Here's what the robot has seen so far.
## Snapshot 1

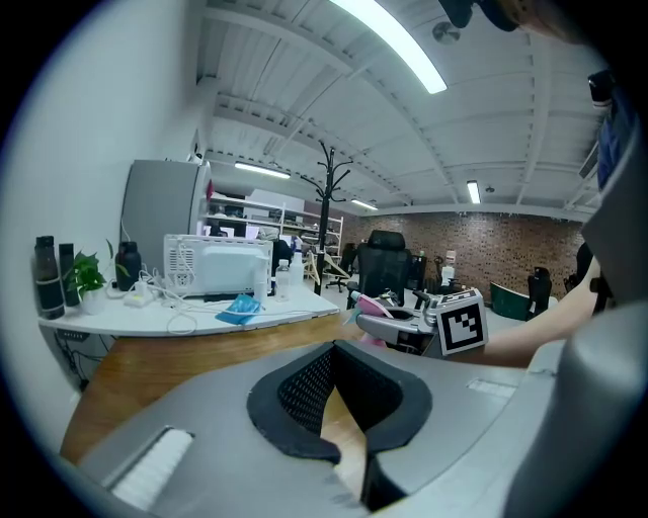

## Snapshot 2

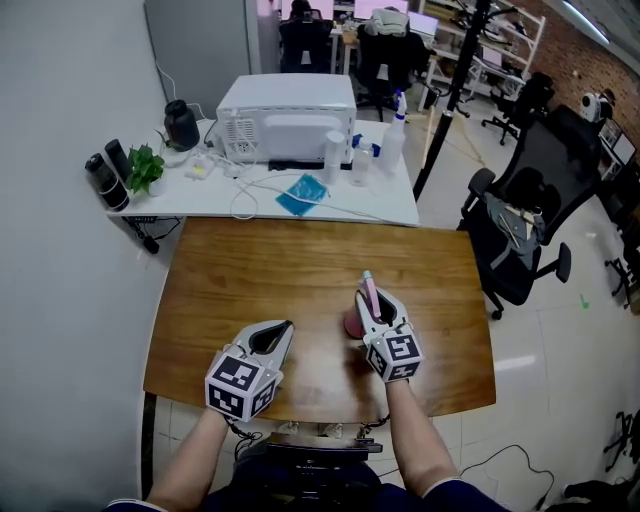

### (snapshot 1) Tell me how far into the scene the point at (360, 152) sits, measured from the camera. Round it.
2.4 m

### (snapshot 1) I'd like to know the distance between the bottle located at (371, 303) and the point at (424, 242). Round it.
4.6 m

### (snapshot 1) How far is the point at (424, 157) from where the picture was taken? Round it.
2.2 m

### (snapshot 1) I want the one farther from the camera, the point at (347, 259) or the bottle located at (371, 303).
The point at (347, 259)

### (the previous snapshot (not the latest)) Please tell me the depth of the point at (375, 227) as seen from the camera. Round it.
5.0 m

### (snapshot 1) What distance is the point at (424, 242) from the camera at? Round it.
3.9 m

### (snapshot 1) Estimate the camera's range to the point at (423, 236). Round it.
3.9 m

